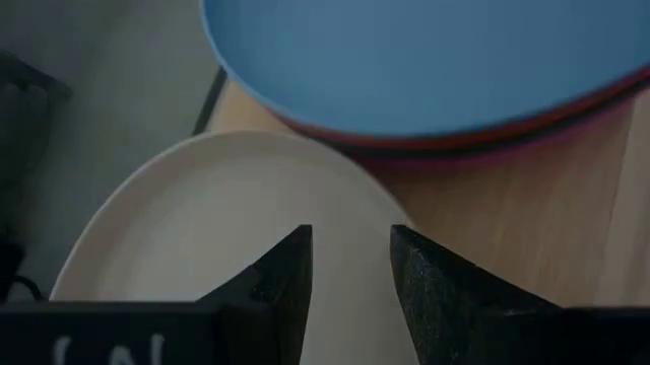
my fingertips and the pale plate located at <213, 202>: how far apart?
Approx. 8 centimetres.

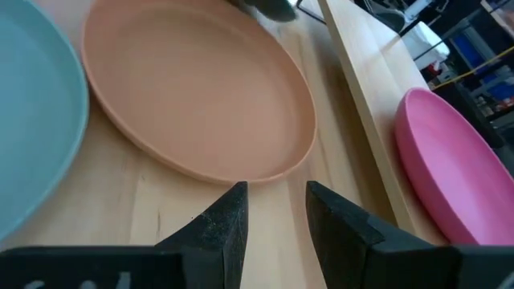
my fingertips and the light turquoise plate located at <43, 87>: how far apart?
Approx. 14 centimetres.

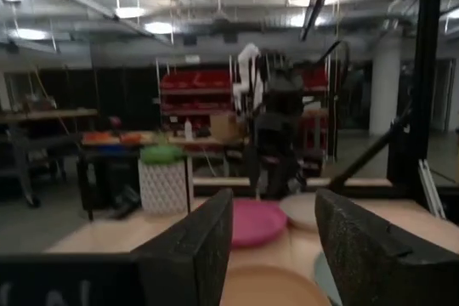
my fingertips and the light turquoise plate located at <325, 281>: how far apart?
Approx. 35 centimetres.

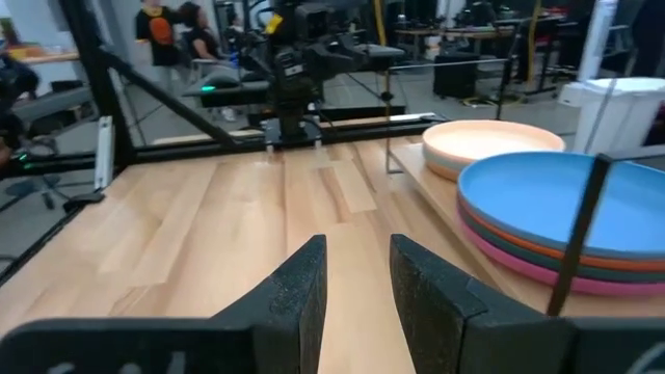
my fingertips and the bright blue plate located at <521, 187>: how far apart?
Approx. 34 centimetres.

